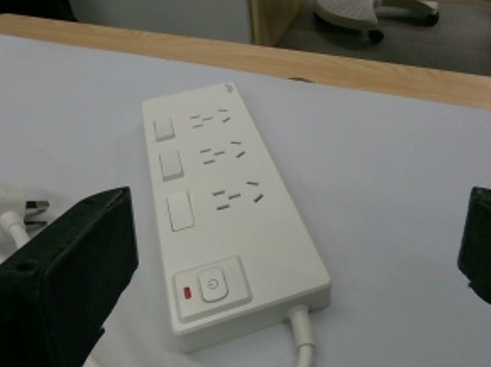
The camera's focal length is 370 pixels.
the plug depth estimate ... 23.3 cm
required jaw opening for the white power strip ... 8.4 cm
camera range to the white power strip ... 20.0 cm
